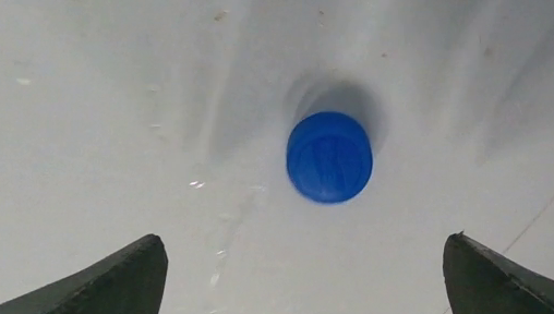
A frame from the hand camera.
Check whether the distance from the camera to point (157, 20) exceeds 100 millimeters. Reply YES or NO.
YES.
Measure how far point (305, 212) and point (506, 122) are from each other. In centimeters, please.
Estimated: 7.8 centimeters.
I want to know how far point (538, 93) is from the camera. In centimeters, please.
It's 15.4 centimeters away.
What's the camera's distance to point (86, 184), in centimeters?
17.7 centimeters from the camera.
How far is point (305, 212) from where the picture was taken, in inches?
6.9 inches.
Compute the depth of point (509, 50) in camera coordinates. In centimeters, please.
The depth is 15.0 centimeters.
